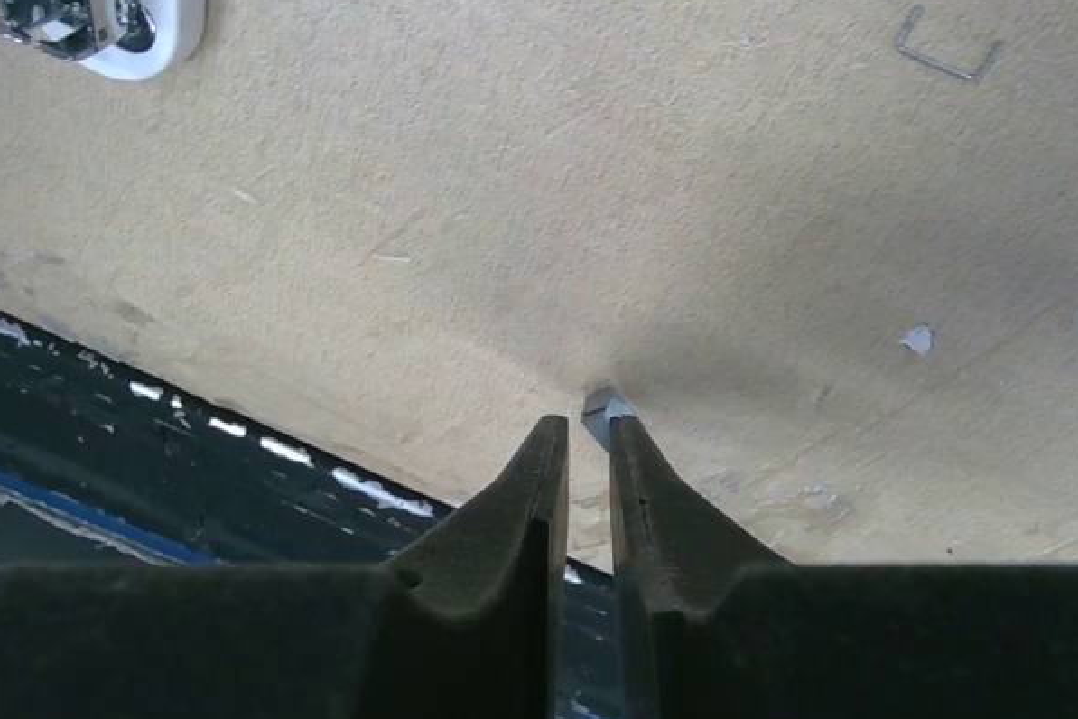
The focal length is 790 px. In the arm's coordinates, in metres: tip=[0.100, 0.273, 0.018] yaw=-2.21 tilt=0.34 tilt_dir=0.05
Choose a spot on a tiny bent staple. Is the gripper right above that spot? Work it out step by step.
Tiny bent staple: at (914, 18)
Going straight down, the gripper lands at: (600, 390)
Offset right in the image ≈ 0.044 m
Offset up in the image ≈ 0.074 m
Image right, in the arm's axes = (cos(yaw), sin(yaw)) = (cos(-2.21), sin(-2.21)) = (-0.597, -0.803)
Image up, in the arm's axes = (-sin(yaw), cos(yaw)) = (0.803, -0.597)
Move = offset right * image right + offset up * image up = 0.044 * (-0.597, -0.803) + 0.074 * (0.803, -0.597) = (0.033, -0.080) m
New position = tip + move = (0.100, 0.273) + (0.033, -0.080) = (0.133, 0.193) m
Distance to move = sqrt(0.033^2 + (-0.080)^2) = 0.087 m
Lined up (within 0.02 m)? 0.087 >= 0.02, so no
